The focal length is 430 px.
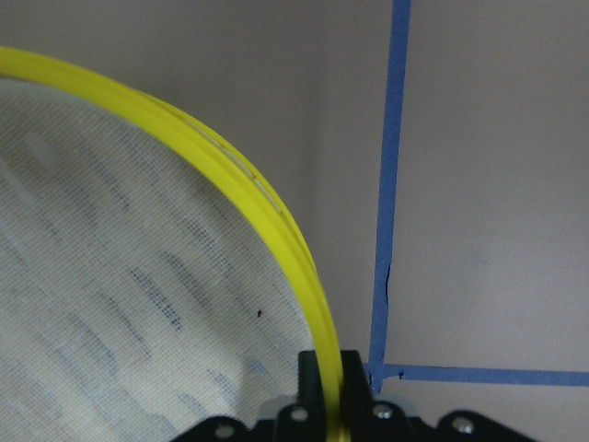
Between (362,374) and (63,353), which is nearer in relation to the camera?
(362,374)

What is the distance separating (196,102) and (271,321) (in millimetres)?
142

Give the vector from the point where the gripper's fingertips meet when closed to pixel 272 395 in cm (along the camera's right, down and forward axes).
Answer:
(-2.1, 0.8, 0.4)

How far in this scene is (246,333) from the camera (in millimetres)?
163

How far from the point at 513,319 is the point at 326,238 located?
0.13 meters

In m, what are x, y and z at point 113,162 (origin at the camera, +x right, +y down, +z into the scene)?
(-0.065, -0.019, 0.148)

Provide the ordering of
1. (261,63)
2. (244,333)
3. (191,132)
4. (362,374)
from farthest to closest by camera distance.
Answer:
(261,63) → (244,333) → (362,374) → (191,132)

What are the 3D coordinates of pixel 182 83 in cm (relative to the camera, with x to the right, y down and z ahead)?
(-6.6, -7.6, 24.0)

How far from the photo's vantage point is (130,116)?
0.11 m

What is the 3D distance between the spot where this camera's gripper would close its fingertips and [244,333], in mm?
36

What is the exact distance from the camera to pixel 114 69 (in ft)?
0.78

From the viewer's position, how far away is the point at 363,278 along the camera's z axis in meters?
0.26

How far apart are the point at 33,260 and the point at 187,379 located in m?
0.07

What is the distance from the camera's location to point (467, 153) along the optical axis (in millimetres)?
249

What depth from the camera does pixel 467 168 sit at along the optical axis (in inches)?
9.86

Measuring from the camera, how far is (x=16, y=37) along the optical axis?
9.24 inches

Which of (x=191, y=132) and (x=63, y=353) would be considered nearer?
(x=191, y=132)

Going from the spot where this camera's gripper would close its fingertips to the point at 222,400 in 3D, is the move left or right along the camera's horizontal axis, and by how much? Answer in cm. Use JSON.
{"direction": "left", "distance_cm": 4.1}

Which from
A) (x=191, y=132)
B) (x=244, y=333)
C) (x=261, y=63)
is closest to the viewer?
(x=191, y=132)

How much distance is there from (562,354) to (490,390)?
0.05 meters

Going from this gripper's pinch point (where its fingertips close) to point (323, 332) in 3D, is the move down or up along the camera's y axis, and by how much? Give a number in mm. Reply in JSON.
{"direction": "up", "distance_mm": 26}

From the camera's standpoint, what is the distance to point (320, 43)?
9.41 inches

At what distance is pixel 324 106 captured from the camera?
244mm

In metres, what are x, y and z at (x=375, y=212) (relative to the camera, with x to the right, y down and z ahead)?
(0.045, -0.004, 0.253)

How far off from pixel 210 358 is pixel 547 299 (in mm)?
211

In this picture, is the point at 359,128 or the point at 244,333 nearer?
the point at 244,333

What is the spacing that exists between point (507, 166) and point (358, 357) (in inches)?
6.44
